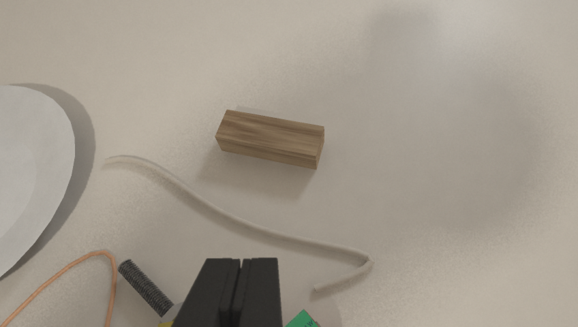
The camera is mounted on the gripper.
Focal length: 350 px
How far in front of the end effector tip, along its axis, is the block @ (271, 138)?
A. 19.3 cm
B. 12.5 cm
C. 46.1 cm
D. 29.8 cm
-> A
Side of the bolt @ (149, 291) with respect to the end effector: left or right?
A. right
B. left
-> B
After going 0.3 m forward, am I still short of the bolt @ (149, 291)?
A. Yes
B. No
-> B
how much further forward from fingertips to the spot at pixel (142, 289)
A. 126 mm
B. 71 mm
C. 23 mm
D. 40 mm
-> A
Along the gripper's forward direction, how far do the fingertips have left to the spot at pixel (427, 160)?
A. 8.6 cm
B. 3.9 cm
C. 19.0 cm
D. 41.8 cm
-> C
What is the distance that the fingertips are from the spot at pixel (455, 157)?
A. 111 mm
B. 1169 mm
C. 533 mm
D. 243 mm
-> D
